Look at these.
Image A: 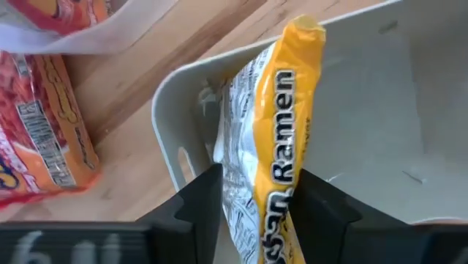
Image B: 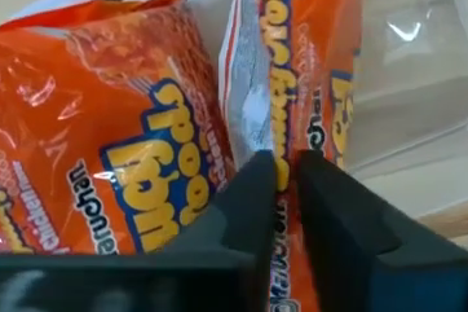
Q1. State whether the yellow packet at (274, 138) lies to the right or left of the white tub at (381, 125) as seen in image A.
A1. Left.

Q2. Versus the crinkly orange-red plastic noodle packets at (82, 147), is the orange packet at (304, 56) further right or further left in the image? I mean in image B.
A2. Right.

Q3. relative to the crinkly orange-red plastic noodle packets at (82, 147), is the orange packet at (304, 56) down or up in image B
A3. Up.

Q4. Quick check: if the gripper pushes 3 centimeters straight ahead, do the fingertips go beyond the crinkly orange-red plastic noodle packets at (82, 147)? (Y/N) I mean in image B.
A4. Y.

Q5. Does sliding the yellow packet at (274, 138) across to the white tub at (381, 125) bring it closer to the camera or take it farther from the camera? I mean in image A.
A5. Farther.

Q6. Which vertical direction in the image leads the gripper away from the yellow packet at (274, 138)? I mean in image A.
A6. Down.

